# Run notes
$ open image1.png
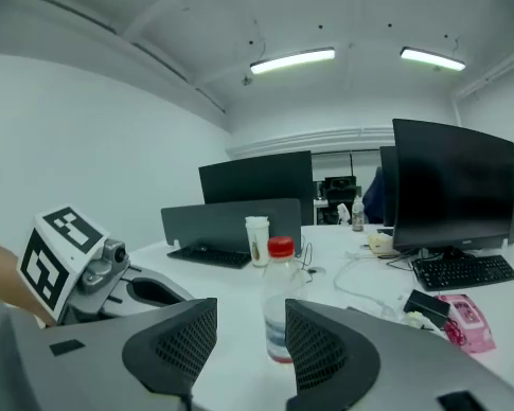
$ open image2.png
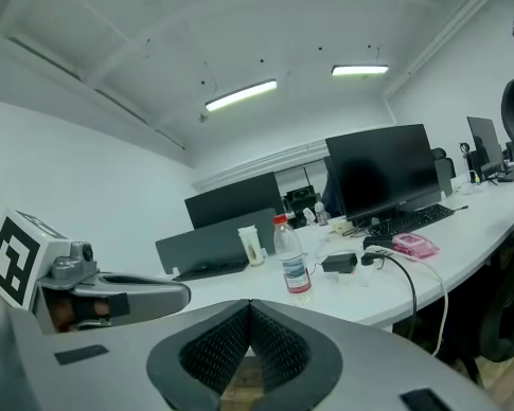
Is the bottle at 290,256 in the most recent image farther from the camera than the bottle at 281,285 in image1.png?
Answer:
Yes.
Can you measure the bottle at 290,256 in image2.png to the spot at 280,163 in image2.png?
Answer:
Roughly 3265 millimeters.
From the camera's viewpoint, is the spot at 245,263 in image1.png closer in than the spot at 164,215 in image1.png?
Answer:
Yes.
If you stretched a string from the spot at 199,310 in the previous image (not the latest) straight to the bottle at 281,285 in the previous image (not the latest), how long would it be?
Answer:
Roughly 112 millimeters.
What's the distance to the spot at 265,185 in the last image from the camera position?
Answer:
Roughly 967 millimeters.
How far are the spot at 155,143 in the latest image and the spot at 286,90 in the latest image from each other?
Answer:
Roughly 2823 millimeters.
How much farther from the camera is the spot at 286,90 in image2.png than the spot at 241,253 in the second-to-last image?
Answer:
2326 millimeters.
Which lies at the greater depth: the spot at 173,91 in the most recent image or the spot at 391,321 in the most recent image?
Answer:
The spot at 173,91 in the most recent image.
